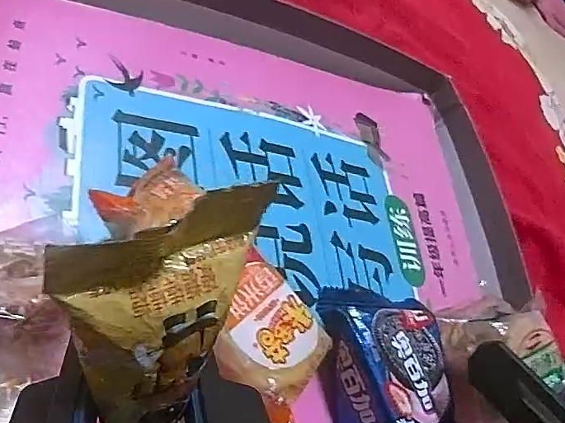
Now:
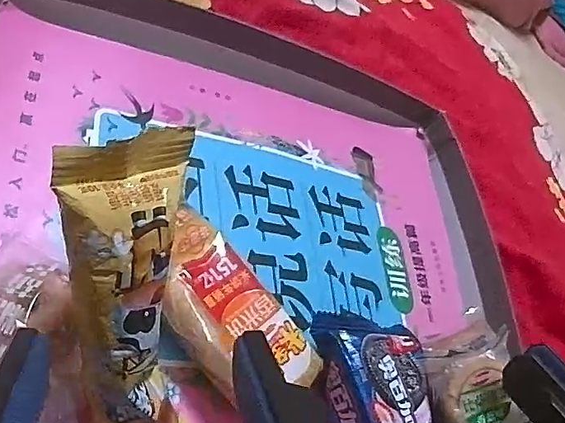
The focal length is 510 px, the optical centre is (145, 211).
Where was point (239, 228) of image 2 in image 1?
hidden
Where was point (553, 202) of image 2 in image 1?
[562, 172]
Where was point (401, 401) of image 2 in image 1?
[417, 381]
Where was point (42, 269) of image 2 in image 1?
[20, 245]
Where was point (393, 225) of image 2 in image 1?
[402, 194]
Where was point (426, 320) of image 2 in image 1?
[439, 293]
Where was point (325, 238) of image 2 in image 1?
[330, 208]
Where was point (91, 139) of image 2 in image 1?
[76, 108]
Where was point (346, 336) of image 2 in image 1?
[355, 312]
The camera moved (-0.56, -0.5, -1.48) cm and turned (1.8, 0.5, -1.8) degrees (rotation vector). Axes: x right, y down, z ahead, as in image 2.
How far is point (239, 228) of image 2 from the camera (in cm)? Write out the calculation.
Same point in image 1: hidden, so can't triangulate
Depth: about 22.7 cm
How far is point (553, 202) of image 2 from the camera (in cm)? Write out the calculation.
Same point in image 1: (562, 172)
Lens distortion: too large to triangulate
Depth: about 37.8 cm
